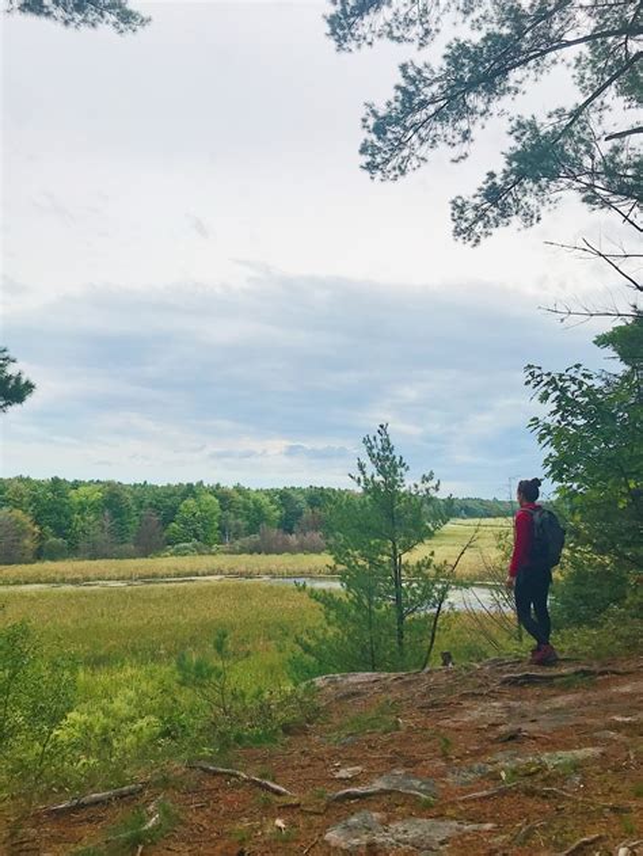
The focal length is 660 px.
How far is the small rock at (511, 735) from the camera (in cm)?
514.1
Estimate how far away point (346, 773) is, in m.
4.805
